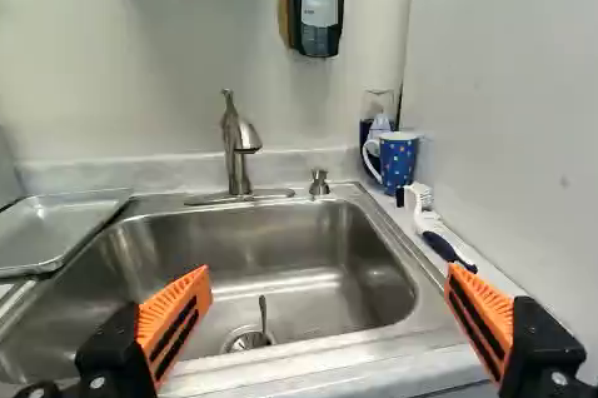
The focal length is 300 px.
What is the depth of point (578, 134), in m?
0.329
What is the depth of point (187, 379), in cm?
30.5
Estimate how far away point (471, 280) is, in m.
0.156
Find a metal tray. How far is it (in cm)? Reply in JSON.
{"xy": [31, 237], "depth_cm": 55.6}
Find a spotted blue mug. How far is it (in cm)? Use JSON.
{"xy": [395, 147], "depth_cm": 67.3}
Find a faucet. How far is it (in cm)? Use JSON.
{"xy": [240, 137], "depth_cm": 48.7}
